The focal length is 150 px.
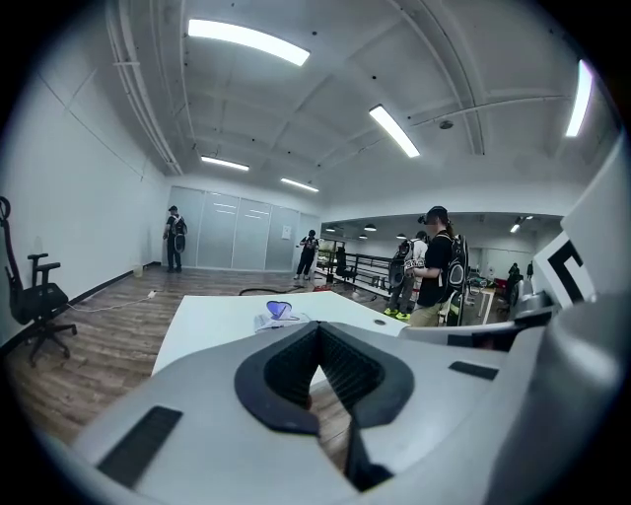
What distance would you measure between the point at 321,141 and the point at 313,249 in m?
2.964

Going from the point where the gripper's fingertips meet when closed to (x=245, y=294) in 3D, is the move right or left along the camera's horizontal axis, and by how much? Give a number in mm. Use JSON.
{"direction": "left", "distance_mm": 1302}

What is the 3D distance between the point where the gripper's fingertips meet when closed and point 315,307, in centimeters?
67.2

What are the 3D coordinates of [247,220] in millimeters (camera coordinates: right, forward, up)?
(-2156, 4447, 1000)

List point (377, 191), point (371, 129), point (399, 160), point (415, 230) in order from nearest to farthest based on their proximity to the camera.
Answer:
point (371, 129) < point (399, 160) < point (377, 191) < point (415, 230)

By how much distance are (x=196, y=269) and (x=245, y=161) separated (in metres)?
3.630

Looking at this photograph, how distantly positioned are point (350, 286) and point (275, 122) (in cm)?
460.1

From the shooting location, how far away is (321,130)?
282.3 cm

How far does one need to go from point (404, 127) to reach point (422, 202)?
1.544m

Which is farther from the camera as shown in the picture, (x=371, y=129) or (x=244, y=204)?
(x=244, y=204)

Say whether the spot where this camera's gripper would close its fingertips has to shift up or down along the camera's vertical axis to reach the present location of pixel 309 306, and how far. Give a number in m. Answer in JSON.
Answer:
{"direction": "down", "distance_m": 0.226}

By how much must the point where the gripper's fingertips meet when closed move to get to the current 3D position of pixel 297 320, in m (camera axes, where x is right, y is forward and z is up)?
(-0.076, 0.408, -0.198)

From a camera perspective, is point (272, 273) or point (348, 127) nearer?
point (348, 127)

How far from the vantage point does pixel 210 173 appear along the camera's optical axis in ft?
12.123

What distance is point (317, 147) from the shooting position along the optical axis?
3.467 m

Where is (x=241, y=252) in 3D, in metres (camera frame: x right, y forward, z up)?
(-2.348, 4.396, -0.006)

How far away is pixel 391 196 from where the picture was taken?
3308mm

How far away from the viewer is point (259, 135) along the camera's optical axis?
308.4cm

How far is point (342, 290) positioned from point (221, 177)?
4903 mm

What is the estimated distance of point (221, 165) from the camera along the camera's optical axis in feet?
12.546

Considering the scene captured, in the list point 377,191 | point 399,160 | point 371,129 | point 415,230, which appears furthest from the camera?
point 415,230

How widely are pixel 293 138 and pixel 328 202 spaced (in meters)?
2.700

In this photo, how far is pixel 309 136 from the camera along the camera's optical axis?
3090mm

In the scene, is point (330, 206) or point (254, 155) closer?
point (254, 155)

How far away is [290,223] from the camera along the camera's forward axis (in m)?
5.197

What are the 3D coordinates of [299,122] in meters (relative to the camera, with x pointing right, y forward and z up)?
(-0.359, 2.625, 2.799)

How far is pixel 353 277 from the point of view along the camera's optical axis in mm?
4068
